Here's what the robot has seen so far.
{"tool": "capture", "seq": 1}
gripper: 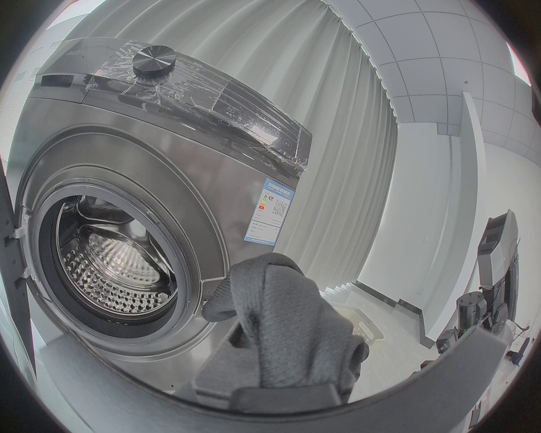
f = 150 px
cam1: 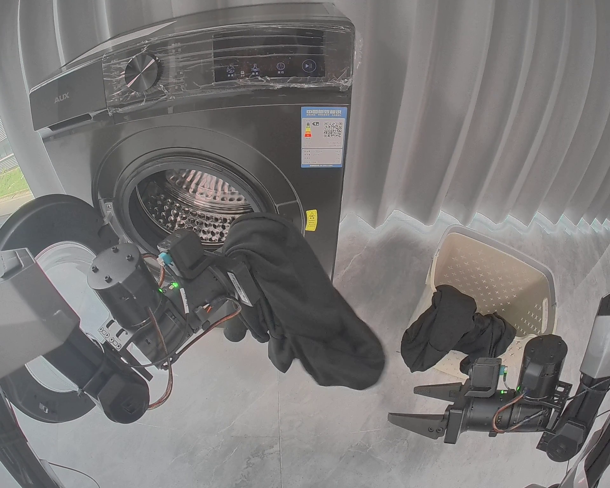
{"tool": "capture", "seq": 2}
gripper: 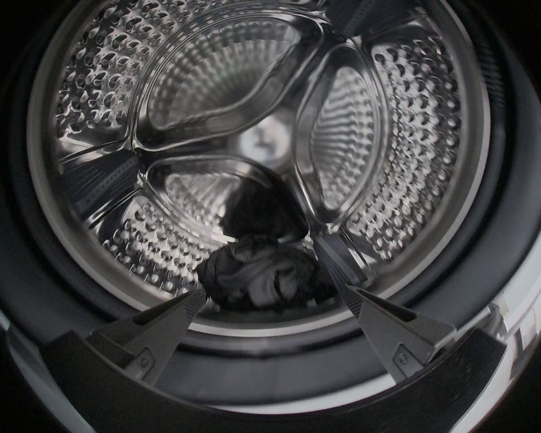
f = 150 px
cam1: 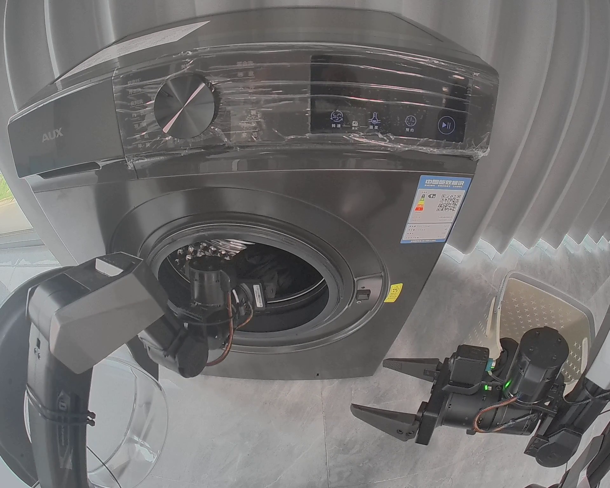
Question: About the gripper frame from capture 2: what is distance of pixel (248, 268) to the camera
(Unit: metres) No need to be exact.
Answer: 0.25 metres, roughly.

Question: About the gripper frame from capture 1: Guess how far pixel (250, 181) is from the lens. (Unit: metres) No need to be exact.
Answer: Maybe 0.22 metres.

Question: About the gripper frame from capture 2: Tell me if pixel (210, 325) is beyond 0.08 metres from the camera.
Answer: yes

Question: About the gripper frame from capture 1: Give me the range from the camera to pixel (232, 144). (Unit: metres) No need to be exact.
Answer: It's about 0.19 metres away.

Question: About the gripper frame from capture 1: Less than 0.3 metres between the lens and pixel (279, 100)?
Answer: no

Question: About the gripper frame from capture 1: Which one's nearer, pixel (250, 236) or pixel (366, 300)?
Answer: Closer: pixel (250, 236)

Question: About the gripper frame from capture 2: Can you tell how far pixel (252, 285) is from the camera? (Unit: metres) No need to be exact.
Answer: About 0.23 metres.

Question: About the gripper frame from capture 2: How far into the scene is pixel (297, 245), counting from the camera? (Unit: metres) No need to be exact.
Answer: It's roughly 0.35 metres from the lens.

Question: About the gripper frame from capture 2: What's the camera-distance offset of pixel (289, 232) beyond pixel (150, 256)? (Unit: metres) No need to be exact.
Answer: About 0.13 metres.

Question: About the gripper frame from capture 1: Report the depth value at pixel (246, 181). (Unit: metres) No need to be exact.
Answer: Pixel (246, 181) sits about 0.22 metres away.

